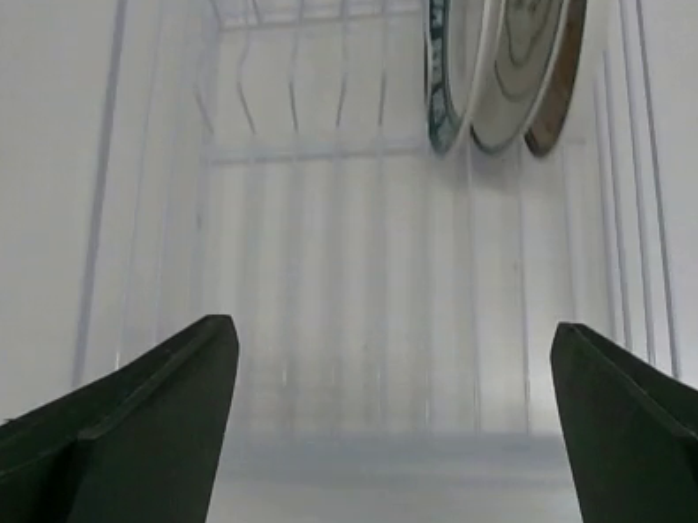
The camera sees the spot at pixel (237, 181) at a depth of 52 centimeters.
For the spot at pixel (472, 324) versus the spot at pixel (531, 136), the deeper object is the spot at pixel (472, 324).
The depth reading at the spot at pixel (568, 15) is 32 centimeters.
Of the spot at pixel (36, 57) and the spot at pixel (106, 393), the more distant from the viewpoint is the spot at pixel (36, 57).
